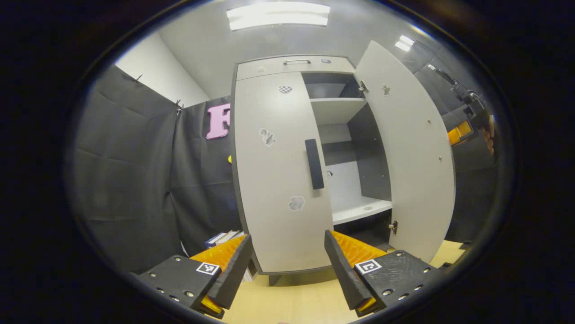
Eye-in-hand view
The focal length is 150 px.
Q1. Compute the depth of the point at (186,78) in camera coordinates. I need it in centimetres. Reply in plain English.
A1. The distance from the camera to the point at (186,78) is 150.9 centimetres.

Q2. Next, the distance between the shelves at (337,110) and the top drawer at (296,62). I need it in centimetres. Reply in plain English.
A2. The 3D distance between the shelves at (337,110) and the top drawer at (296,62) comes to 30.5 centimetres.

Q3. am i right that the top drawer at (296,62) is further from camera than the point at (183,182)
A3. no

